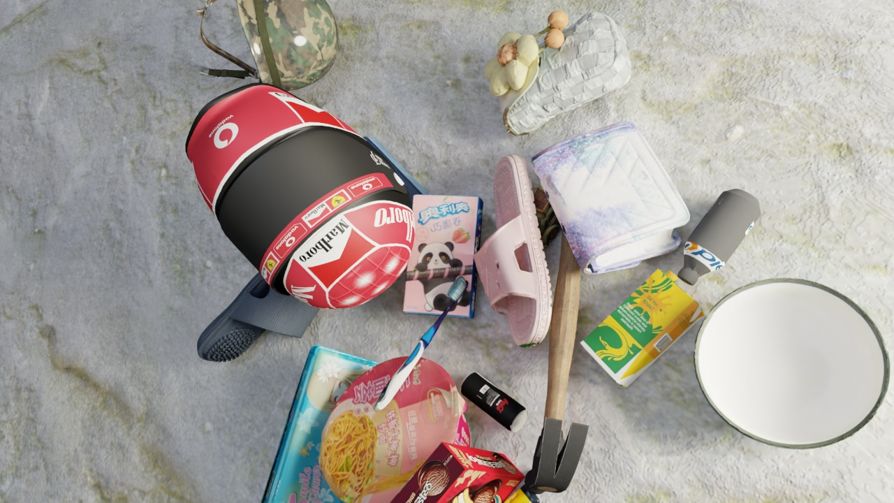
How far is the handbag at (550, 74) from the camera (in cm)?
80.6
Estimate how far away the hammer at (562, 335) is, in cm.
69.6
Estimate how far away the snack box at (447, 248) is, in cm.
81.5
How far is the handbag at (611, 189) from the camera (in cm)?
72.7
